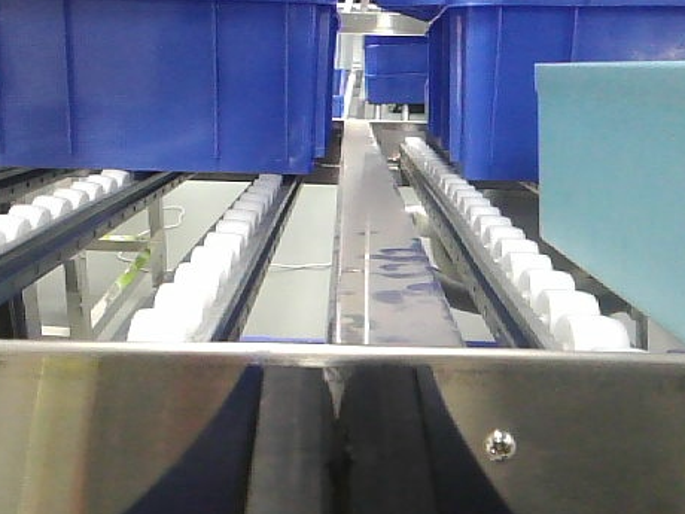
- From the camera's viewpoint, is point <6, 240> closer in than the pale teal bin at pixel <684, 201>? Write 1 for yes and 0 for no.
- 0
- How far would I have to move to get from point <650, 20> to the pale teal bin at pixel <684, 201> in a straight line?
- about 40 cm
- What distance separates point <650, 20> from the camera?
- about 62 cm
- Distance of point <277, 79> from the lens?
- about 67 cm
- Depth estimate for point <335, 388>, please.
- about 13 cm
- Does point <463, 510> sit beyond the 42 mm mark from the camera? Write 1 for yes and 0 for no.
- 1
